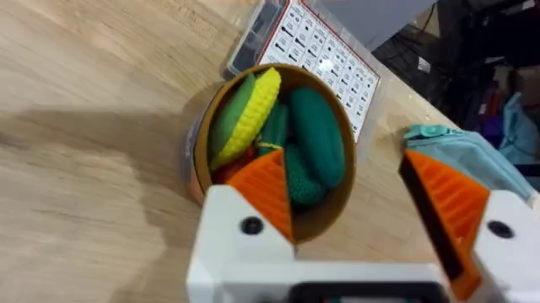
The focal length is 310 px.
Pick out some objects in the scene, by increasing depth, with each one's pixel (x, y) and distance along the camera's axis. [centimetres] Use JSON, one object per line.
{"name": "yellow toy corn", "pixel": [264, 95], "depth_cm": 21.2}
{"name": "green toy cucumber", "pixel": [273, 135], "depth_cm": 24.1}
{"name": "green toy cucumber", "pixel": [317, 132], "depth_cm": 24.2}
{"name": "green toy cucumber", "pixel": [303, 190], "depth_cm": 24.4}
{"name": "brown round container", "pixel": [308, 225], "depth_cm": 24.6}
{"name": "light blue cloth", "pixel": [467, 152], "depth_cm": 39.5}

